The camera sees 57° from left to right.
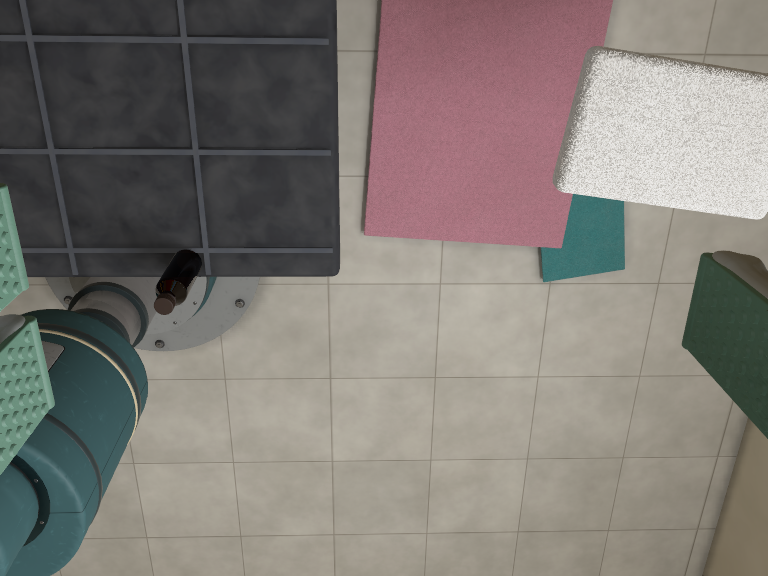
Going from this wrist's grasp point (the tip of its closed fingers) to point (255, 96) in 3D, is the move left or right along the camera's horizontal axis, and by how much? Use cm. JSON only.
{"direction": "left", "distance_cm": 17.2}

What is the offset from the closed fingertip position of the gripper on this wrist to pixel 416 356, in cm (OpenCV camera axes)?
(9.7, 19.2, 181.8)

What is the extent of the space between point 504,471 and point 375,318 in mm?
678

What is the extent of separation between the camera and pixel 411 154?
1713 millimetres

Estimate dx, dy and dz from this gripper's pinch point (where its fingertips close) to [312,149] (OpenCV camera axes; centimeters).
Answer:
(-9.7, -20.0, 82.2)

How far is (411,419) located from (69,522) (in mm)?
1224

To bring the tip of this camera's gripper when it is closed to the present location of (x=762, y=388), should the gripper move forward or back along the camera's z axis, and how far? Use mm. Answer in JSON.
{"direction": "back", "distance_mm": 29}

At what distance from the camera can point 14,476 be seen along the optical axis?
0.922 metres

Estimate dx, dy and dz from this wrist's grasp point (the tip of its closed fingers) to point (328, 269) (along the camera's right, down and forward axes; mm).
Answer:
(-81, -32, 904)

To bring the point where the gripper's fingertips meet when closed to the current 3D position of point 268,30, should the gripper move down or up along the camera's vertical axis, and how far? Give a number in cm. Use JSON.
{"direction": "up", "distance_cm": 34.3}

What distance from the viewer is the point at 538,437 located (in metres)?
2.133

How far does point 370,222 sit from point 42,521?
3.426 feet

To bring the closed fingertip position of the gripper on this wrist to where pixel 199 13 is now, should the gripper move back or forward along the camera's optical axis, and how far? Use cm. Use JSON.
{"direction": "forward", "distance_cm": 73.9}

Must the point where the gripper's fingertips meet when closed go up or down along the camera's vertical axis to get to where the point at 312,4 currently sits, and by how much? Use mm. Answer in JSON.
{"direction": "up", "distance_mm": 373}

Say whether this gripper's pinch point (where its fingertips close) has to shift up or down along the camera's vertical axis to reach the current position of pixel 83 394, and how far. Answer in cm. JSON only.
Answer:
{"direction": "down", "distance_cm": 15.9}

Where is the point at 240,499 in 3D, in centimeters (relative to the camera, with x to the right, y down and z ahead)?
(-44.9, 66.2, 219.8)

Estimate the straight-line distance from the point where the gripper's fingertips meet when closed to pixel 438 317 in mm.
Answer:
1774

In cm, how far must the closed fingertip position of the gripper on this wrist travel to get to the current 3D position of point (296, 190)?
86.9

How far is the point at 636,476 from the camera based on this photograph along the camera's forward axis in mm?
2213

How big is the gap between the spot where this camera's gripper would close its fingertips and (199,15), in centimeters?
85.6
